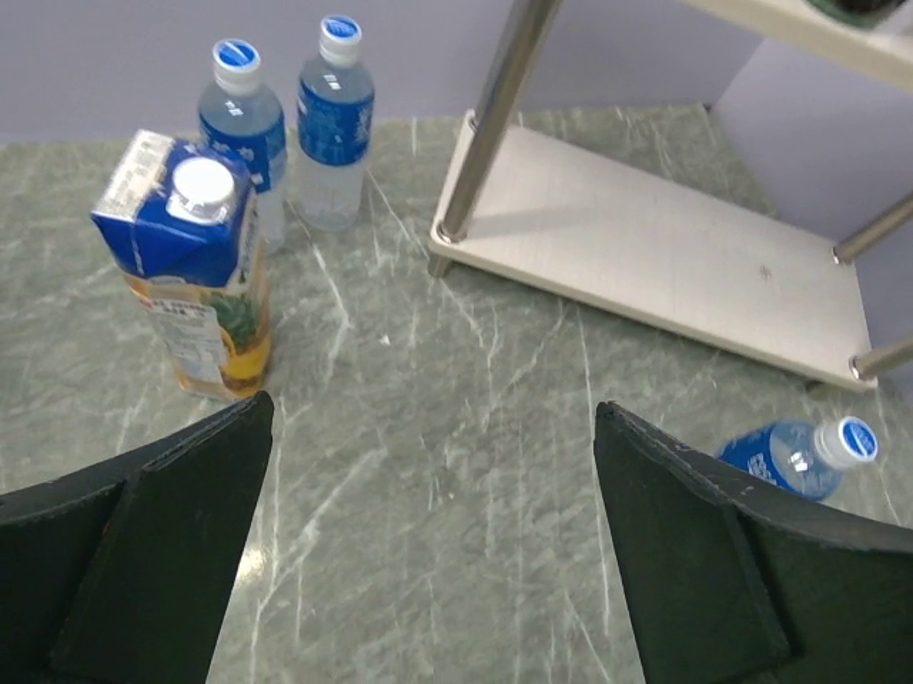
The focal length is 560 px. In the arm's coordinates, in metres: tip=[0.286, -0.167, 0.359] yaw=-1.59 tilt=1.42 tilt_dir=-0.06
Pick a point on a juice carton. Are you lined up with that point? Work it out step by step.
Juice carton: at (176, 213)
Spot straight below the gripper: (333, 580)
Offset right in the picture ≈ -0.116 m
Offset up in the picture ≈ 0.141 m
Picture right, in the arm's axes = (cos(yaw), sin(yaw)) = (cos(-1.59), sin(-1.59)) = (-0.019, -1.000)
Picture up, in the arm's axes = (-sin(yaw), cos(yaw)) = (1.000, -0.019)
Move = offset right × picture right + offset up × picture up = -0.116 × (-0.019, -1.000) + 0.141 × (1.000, -0.019) = (0.143, 0.113) m
Goal = tip + move = (0.286, -0.167) + (0.143, 0.113) = (0.429, -0.054) m
Distance to move = √(0.143² + 0.113²) = 0.182 m
Lined up (within 0.02 m)? 0.182 ≥ 0.02, so no
